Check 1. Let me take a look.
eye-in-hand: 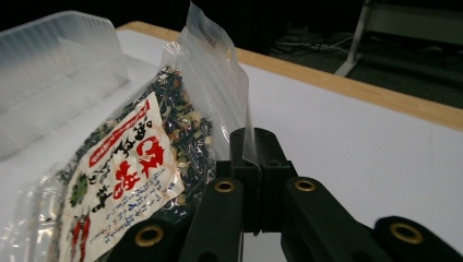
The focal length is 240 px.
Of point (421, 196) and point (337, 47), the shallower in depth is point (421, 196).
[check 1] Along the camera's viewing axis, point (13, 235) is 0.223 metres out.
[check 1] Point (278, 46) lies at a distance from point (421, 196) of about 1.848 metres.
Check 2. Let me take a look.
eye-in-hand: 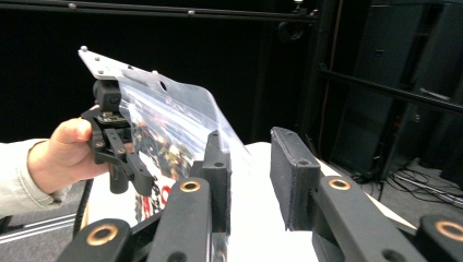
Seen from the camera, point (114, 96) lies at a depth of 0.254 metres.
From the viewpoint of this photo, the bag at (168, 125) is 0.180 metres away.
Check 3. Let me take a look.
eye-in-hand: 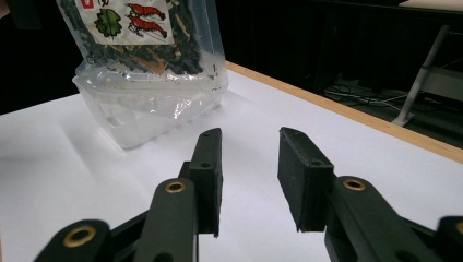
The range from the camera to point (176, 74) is 0.253 metres.
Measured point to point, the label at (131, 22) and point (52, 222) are 0.247 metres apart.
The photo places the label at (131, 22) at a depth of 0.228 metres.
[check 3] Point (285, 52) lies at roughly 1.737 metres from the camera.
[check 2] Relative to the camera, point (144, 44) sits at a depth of 1.113 metres.
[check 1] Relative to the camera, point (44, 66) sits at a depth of 0.395 metres.
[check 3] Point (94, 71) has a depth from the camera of 0.279 metres.
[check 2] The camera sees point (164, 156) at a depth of 0.185 metres.
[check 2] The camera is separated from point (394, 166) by 1.665 metres.
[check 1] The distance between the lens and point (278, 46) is 1.903 metres.
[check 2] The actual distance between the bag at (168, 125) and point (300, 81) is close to 1.599 metres.
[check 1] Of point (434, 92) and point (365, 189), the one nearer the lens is point (365, 189).
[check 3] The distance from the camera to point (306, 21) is 1.528 metres.
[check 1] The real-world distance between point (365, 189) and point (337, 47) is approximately 1.836 metres.
